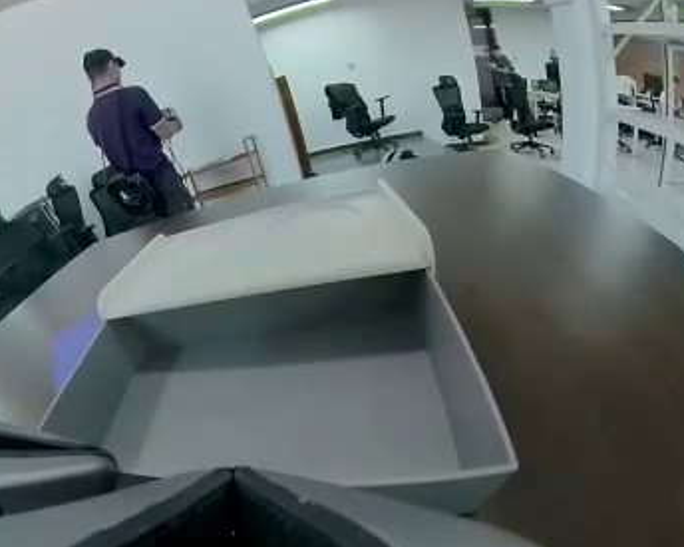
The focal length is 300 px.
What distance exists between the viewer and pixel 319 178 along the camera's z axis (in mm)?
697

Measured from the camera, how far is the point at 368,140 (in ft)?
16.33

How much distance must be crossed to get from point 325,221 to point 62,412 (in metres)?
0.24

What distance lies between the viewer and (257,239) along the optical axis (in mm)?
240

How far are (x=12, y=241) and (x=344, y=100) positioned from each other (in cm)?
438.2

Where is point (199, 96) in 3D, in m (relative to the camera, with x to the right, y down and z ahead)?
(-1.041, -1.500, 2.146)

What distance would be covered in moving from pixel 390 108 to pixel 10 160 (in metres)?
5.27

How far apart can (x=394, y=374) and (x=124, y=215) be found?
9.636ft

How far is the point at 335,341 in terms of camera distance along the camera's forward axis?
0.23 m

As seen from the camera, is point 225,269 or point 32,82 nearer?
point 225,269

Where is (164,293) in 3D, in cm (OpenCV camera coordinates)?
(-12.9, 1.2, 19.4)

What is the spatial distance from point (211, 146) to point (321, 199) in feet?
8.29

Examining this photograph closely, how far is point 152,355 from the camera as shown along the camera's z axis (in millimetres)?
227

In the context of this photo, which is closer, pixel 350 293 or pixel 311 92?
pixel 350 293

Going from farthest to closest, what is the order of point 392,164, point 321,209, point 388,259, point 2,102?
point 2,102 → point 392,164 → point 321,209 → point 388,259

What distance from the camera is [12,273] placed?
1.47 meters

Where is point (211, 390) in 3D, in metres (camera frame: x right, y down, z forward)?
(-0.091, 0.086, 0.193)

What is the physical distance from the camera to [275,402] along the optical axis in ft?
0.60

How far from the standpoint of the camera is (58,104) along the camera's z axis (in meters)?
1.87

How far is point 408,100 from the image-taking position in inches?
187.57

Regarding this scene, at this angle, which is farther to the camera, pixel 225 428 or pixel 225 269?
pixel 225 269

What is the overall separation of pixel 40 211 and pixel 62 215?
38.3cm

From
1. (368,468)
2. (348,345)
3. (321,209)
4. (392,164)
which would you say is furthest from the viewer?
(392,164)
